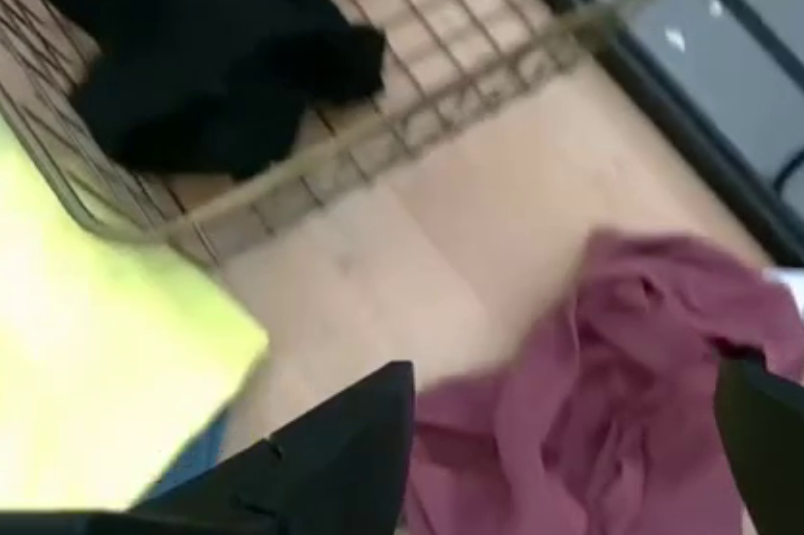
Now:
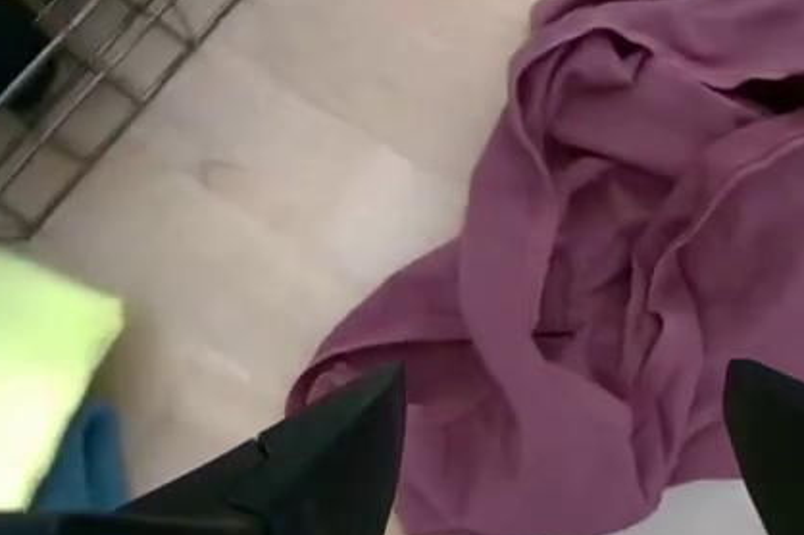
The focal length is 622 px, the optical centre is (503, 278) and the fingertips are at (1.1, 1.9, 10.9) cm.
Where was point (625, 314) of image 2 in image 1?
[598, 455]
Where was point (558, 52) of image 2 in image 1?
[611, 281]
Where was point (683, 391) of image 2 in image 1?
[622, 519]
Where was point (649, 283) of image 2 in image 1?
[619, 440]
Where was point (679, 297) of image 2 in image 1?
[637, 456]
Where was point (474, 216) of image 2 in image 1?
[523, 360]
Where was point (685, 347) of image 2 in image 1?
[632, 491]
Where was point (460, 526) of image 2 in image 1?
out of view
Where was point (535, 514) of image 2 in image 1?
out of view
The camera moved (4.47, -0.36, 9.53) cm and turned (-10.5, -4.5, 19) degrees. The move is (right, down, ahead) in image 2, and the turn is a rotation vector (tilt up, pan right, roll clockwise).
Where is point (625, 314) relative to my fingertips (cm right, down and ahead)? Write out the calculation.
Match in image 1: (598, 455)
Lens distortion: small
With the camera's turn undone = (598, 455) rotated by (10.5, 4.5, -19) degrees = (678, 293)
Disparity in x = 678 - 625 = 53 px
Pixels from centre = 678 - 503 = 175 px
Depth = (focal length · move right - pixels from centre · move ahead) / disparity = (622 · 4.47 - 175 · 9.53) / 53 = (2780.34 - 1667.75) / 53 = 1112.59 / 53 = 21.0 cm
Right of the camera = (x - centre x) · depth / focal length = (625 - 503) · 21.0 / 622 = 4.1 cm
Down from the camera = (y - centre y) · depth / focal length = (314 - 278) · 21.0 / 622 = 1.2 cm
From the fingertips = (right, down, depth) - fingertips = (4.1, 1.2, 21.0) - (1.1, 1.9, 10.9) = (3.0, -0.7, 10.1) cm
Would the fingertips close on that exact spot? no
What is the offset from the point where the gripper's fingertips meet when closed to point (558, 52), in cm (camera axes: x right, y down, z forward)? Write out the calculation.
Match in image 1: (611, 281)
Lens distortion: small
With the camera's turn undone = (611, 281) rotated by (10.5, 4.5, -19) degrees = (640, 122)
Disparity in x = 640 - 558 = 82 px
Pixels from centre = 640 - 503 = 137 px
Depth = (focal length · move right - pixels from centre · move ahead) / disparity = (622 · 4.47 - 137 · 9.53) / 82 = (2780.34 - 1305.61) / 82 = 1474.73 / 82 = 18.0 cm
Right of the camera = (x - centre x) · depth / focal length = (558 - 503) · 18.0 / 622 = 1.6 cm
Down from the camera = (y - centre y) · depth / focal length = (52 - 278) · 18.0 / 622 = -6.5 cm
From the fingertips = (right, down, depth) - fingertips = (1.6, -6.5, 18.0) - (1.1, 1.9, 10.9) = (0.5, -8.4, 7.1) cm
Would the fingertips close on that exact spot? no
